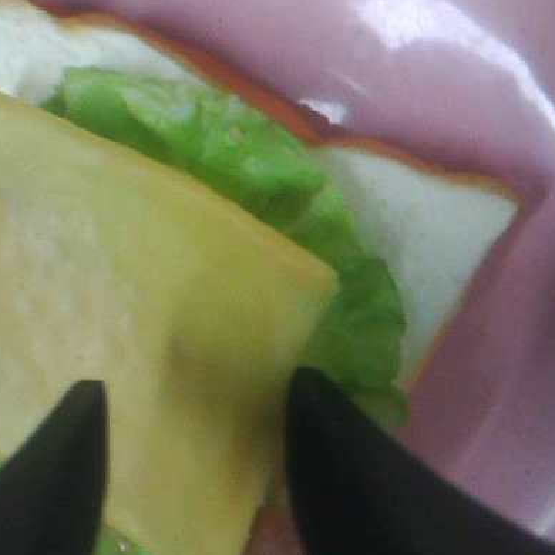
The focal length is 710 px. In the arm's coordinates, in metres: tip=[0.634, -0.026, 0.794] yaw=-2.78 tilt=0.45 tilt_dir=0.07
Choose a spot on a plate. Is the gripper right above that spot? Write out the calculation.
Plate: at (473, 47)
Going straight down, the gripper lands at: (214, 394)
Error right in the picture ≈ 0.036 m
Error up in the picture ≈ 0.063 m
Picture right, in the arm's axes = (cos(yaw), sin(yaw)) = (cos(-2.78), sin(-2.78)) = (-0.935, -0.354)
Picture up, in the arm's axes = (-sin(yaw), cos(yaw)) = (0.354, -0.935)
Move = error right × picture right + error up × picture up = 0.036 × (-0.935, -0.354) + 0.063 × (0.354, -0.935) = (-0.011, -0.072) m
Goal = tip + move = (0.634, -0.026) + (-0.011, -0.072) = (0.623, -0.098) m
Distance to move = √((-0.011)² + (-0.072)²) = 0.073 m
Lined up (within 0.02 m)? 0.073 ≥ 0.02, so no
